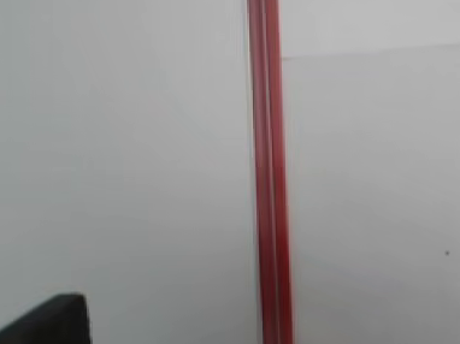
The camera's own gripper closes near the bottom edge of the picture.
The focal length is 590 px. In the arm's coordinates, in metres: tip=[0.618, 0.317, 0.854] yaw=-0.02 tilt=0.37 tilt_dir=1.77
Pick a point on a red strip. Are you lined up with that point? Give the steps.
Red strip: pixel (267, 202)
Where the gripper would land: (323, 274)
Offset right in the picture: about -0.019 m
Offset up in the picture: about 0.025 m
Picture right, in the arm's axes = (cos(yaw), sin(yaw)) = (cos(-0.02), sin(-0.02)) = (1.000, -0.020)
Picture up, in the arm's axes = (-sin(yaw), cos(yaw)) = (0.020, 1.000)
Move = offset right * picture right + offset up * picture up = -0.019 * (1.000, -0.020) + 0.025 * (0.020, 1.000) = (-0.018, 0.025) m
Goal = tip + move = (0.618, 0.317) + (-0.018, 0.025) = (0.600, 0.342) m
Distance to move = sqrt((-0.018)^2 + 0.025^2) = 0.031 m
Lined up (within 0.02 m)? 0.031 >= 0.02, so no
